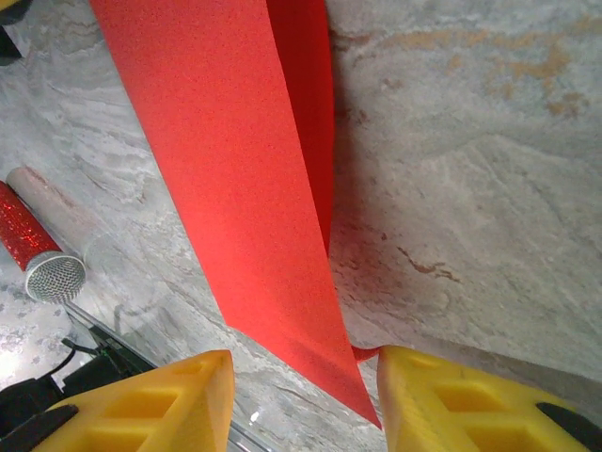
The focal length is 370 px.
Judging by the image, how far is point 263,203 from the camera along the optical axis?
111 mm

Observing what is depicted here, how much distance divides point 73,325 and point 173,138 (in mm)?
720

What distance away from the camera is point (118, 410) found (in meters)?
0.067

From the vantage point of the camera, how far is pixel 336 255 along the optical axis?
0.111m

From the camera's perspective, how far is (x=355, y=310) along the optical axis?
117 millimetres

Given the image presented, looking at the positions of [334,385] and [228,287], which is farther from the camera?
[228,287]

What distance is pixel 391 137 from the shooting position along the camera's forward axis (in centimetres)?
8.1

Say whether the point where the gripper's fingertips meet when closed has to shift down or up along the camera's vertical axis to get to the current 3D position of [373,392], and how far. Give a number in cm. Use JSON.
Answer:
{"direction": "down", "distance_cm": 2.4}

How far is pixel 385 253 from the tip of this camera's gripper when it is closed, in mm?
35

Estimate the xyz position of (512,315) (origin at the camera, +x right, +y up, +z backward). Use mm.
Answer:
(47, -20, -81)

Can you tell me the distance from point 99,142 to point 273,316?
0.447 ft

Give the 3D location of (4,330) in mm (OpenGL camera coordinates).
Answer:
(-505, -176, -616)

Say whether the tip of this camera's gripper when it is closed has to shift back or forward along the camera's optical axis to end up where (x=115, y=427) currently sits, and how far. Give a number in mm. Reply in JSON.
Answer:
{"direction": "back", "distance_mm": 35}

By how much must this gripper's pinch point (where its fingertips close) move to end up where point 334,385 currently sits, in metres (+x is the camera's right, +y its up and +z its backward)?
(0.011, -0.023, -0.042)

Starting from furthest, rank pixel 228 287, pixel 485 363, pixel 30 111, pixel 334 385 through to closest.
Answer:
pixel 30 111, pixel 228 287, pixel 334 385, pixel 485 363

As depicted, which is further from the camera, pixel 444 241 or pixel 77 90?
pixel 77 90

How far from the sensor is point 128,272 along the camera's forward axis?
10.85 inches

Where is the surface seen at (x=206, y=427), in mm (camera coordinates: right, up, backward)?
(-19, -39, -71)

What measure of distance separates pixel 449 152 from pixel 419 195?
0.041 ft

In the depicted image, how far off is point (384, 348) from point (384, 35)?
0.069 metres

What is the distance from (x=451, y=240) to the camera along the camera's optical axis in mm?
83

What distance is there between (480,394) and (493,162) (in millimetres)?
44

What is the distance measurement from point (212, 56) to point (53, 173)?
0.856 feet

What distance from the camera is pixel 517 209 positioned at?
2.76 inches

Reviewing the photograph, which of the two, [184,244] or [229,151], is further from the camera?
[184,244]

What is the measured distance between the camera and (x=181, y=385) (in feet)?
0.236

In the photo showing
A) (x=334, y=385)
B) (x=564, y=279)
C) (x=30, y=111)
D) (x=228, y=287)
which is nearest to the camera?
(x=564, y=279)
